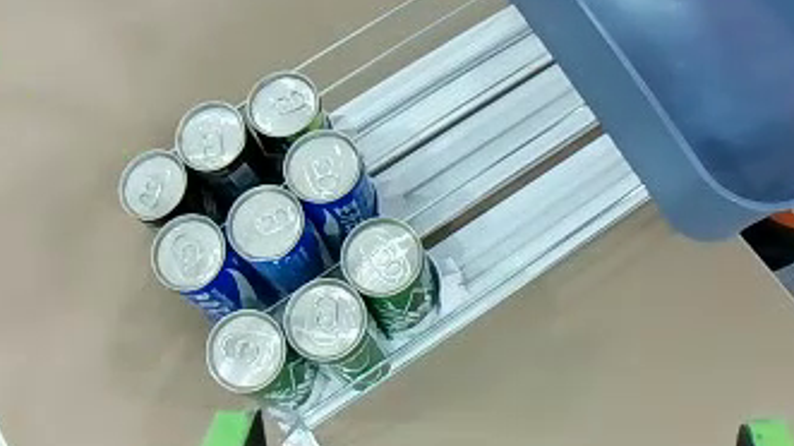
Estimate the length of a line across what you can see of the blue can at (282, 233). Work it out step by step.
Real span ~ 5.3 cm
Edge pixels: (238, 260), (308, 219)
Span in the image = sqrt((308 - 238)**2 + (260 - 219)**2) = 81 px
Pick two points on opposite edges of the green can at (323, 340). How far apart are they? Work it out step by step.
Real span ~ 4.8 cm
Edge pixels: (296, 352), (368, 323)
Span in the image = sqrt((368 - 296)**2 + (352 - 323)**2) = 78 px
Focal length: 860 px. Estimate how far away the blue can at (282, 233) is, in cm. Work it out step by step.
Depth = focal length * real span / span in the image = 860 * 5.3 / 81 = 56.3 cm
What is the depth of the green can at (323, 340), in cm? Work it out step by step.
Depth = focal length * real span / span in the image = 860 * 4.8 / 78 = 52.9 cm
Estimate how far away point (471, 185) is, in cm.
69.3
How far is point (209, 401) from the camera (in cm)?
64.2
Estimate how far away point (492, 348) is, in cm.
65.2
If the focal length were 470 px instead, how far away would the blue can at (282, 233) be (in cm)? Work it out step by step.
Depth = focal length * real span / span in the image = 470 * 5.3 / 81 = 30.8 cm
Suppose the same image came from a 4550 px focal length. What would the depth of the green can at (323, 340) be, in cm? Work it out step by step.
Depth = focal length * real span / span in the image = 4550 * 4.8 / 78 = 280.0 cm
